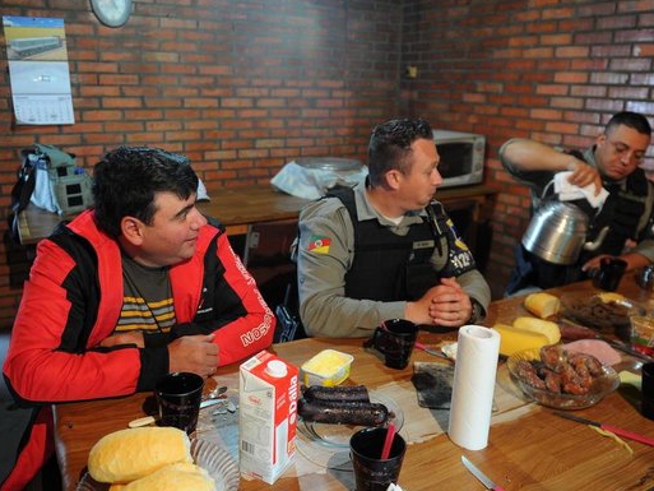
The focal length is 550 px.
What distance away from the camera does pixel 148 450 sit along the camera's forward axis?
3.26 feet

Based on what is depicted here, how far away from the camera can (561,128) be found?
373 centimetres

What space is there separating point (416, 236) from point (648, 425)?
103 cm

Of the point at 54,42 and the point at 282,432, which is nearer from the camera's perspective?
the point at 282,432

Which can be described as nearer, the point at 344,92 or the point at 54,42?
the point at 54,42

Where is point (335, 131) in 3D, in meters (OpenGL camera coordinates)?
(0.08, 1.00, -4.81)

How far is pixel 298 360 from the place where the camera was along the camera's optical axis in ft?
5.11

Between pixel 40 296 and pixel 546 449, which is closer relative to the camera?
pixel 546 449

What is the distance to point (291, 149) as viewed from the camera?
4.66m

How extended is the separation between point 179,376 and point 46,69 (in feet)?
10.3

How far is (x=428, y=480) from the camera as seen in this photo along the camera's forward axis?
3.56 ft

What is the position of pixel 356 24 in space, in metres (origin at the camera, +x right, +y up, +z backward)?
(0.25, 1.88, -4.69)

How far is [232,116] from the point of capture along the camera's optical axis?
4.34 meters

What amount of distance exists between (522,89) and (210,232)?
3.08 meters

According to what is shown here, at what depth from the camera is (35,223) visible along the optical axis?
3220 mm

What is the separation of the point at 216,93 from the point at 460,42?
78.0 inches

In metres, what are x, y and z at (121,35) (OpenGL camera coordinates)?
(-1.40, 1.44, -3.82)

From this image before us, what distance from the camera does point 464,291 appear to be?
1.91m

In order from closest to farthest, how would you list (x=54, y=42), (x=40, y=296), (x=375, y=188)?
(x=40, y=296), (x=375, y=188), (x=54, y=42)

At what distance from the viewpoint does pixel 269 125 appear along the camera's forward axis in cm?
450

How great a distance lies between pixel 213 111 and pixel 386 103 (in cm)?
164

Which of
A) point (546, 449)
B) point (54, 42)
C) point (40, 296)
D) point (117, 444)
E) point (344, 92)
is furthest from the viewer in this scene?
point (344, 92)

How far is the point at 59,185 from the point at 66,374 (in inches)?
87.7
